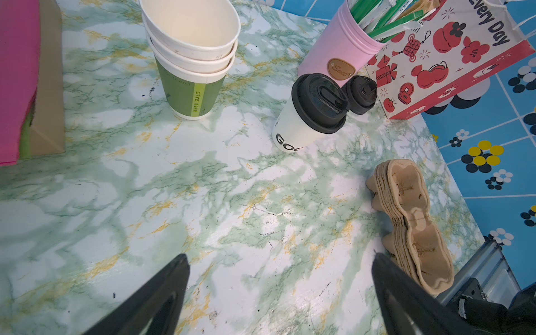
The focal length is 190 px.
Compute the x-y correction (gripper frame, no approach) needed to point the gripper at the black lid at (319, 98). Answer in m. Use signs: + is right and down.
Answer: [0.057, -0.041]
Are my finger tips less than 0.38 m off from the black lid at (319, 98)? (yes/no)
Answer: yes
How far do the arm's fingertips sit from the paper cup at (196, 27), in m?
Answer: 0.257
